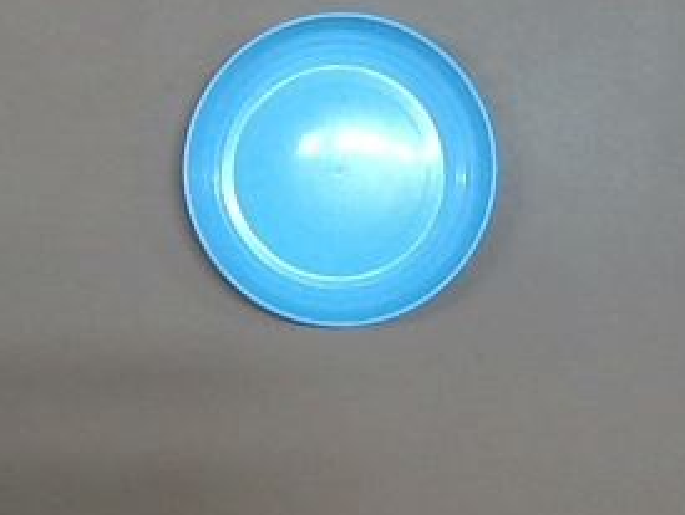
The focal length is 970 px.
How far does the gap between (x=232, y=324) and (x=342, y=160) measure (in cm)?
13.0

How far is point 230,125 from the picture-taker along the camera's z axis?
0.621 meters

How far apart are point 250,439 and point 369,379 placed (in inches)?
3.54

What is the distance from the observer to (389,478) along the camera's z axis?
0.646 metres

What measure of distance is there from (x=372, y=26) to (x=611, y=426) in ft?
1.006

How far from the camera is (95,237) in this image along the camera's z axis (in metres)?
0.634

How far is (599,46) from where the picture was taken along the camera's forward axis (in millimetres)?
637

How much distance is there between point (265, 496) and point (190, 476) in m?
0.052

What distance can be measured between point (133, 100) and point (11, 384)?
0.208 m

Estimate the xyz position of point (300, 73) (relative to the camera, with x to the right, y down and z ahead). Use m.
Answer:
(-0.028, -0.118, 0.627)

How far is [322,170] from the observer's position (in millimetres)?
631

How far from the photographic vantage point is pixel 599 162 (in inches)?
25.24

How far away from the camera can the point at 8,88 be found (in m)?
0.628

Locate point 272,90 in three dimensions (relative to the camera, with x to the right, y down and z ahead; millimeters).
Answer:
(-46, -107, 627)

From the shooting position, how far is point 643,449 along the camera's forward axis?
65.0cm

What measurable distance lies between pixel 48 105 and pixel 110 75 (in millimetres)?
46

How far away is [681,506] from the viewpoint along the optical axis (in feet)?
2.141

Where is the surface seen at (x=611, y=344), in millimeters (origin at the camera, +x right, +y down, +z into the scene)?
(177, 58, 647)
